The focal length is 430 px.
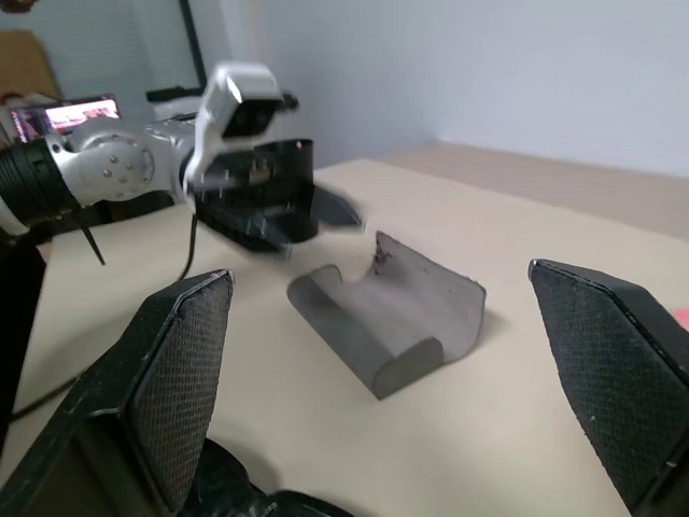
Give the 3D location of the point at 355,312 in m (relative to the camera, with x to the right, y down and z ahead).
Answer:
(0.011, 0.048, 0.363)

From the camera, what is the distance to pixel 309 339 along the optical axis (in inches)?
13.40

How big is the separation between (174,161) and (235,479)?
23.7 centimetres

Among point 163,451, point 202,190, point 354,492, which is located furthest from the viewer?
point 202,190

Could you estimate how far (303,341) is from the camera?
339 mm

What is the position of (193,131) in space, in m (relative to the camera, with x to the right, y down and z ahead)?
(-0.119, -0.099, 0.336)

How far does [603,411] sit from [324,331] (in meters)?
0.256

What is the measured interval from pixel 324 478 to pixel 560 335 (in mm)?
181

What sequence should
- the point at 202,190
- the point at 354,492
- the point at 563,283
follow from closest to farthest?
the point at 563,283 < the point at 354,492 < the point at 202,190

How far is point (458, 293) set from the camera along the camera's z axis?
31.4cm

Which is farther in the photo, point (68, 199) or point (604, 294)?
point (68, 199)

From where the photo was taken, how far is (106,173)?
31.6 cm

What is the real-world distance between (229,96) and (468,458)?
0.248m

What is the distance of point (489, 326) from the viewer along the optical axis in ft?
1.058

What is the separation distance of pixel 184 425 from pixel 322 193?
258 mm

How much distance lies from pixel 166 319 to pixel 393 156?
0.822m

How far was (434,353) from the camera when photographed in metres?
0.282

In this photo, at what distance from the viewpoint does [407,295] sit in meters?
0.369

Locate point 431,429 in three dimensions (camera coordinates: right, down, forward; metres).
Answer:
(0.052, 0.101, 0.246)

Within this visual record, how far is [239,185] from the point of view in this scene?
0.311 meters

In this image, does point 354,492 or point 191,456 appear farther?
point 354,492

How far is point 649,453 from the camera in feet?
0.207

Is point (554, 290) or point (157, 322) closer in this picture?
point (157, 322)
